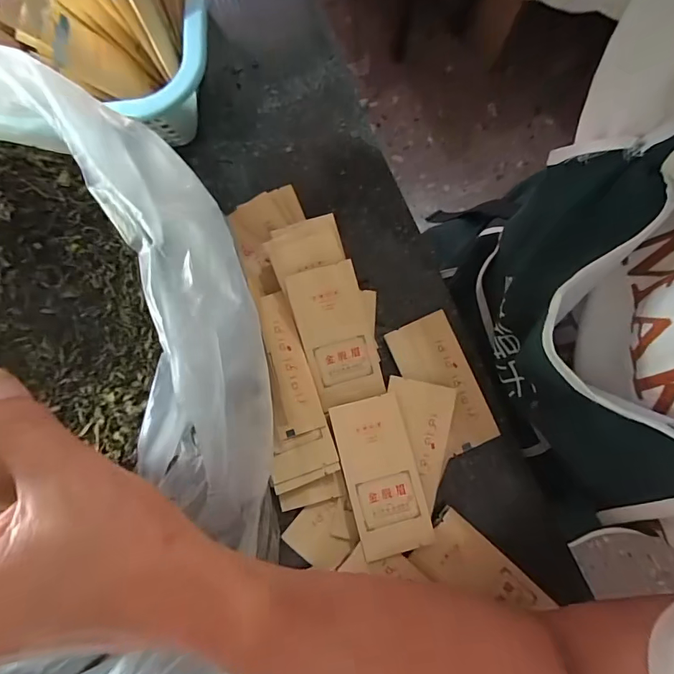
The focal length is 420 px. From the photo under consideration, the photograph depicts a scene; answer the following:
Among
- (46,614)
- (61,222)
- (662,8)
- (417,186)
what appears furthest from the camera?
(417,186)

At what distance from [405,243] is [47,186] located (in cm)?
26.1

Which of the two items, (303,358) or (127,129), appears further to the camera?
(303,358)

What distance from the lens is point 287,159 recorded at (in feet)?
1.277

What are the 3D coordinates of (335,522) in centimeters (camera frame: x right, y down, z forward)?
(-0.1, 14.0, 31.9)

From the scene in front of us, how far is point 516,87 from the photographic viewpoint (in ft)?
4.051

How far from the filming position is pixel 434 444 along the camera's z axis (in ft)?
1.051

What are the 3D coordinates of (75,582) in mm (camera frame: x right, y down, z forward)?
(-90, 85, 145)

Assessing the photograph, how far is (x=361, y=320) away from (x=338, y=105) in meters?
0.220

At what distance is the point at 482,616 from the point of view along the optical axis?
0.746 ft

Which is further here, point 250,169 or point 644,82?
point 250,169

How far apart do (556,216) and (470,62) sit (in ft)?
4.257

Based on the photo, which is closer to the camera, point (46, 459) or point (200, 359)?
point (46, 459)

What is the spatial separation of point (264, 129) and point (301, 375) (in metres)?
0.242

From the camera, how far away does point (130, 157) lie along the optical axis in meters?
0.216

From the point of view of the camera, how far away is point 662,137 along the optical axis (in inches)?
7.47

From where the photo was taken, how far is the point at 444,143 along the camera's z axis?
4.043 feet

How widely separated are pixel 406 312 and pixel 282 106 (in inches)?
9.10

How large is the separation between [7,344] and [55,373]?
0.032 meters

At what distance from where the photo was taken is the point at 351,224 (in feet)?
1.238

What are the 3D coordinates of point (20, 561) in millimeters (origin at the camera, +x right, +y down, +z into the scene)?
(-105, 75, 140)

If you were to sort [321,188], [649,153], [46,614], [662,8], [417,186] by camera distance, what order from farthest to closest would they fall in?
[417,186]
[321,188]
[649,153]
[662,8]
[46,614]

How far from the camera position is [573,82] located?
121.5 centimetres
